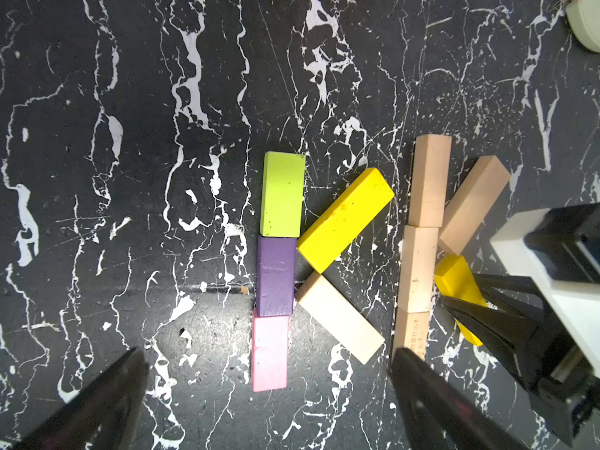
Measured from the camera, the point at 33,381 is 164 millimeters away.
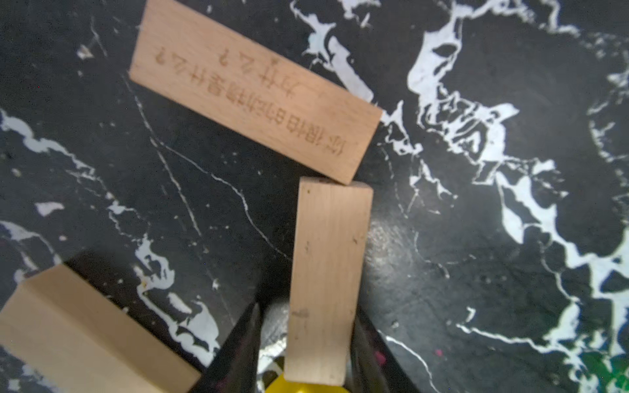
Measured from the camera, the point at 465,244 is 91 millimeters away.
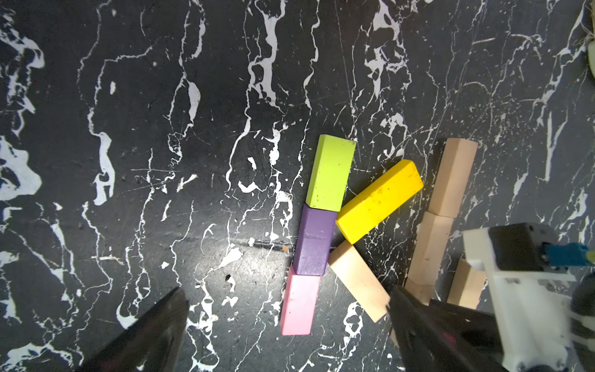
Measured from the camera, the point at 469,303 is 249 millimeters away.
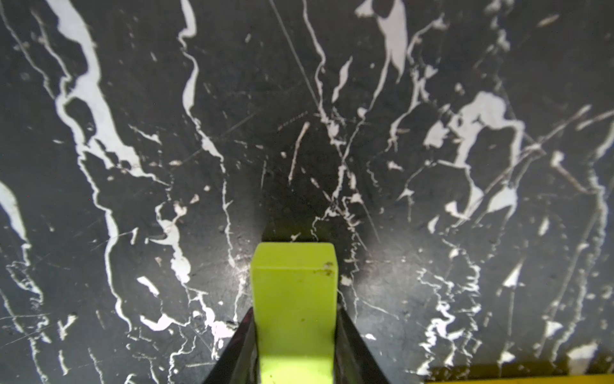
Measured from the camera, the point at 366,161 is 76 millimeters away.
